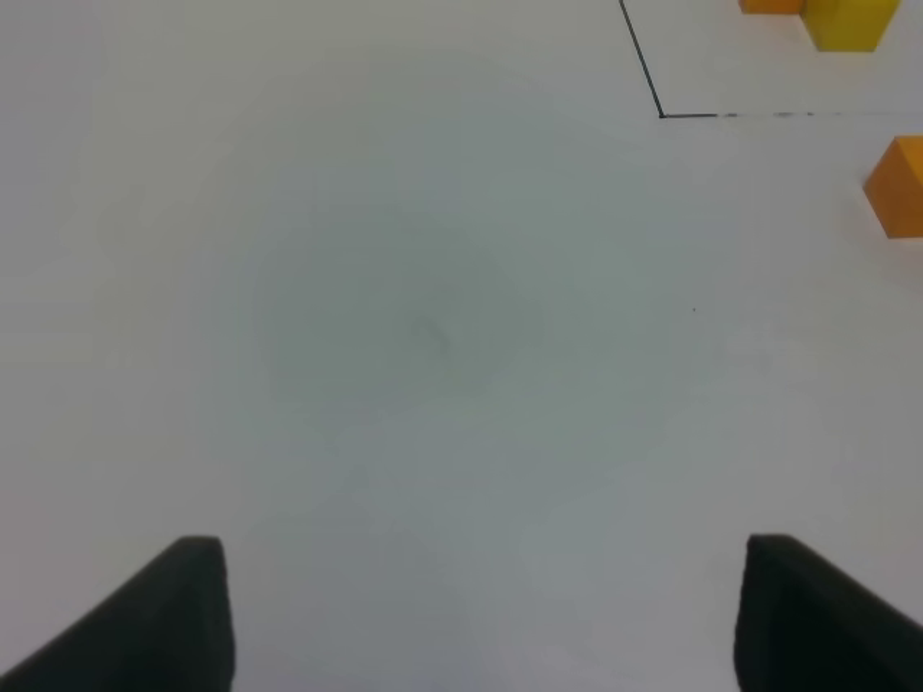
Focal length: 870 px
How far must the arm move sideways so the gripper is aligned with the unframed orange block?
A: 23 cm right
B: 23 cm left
A
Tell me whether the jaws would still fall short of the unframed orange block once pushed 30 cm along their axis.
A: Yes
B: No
A
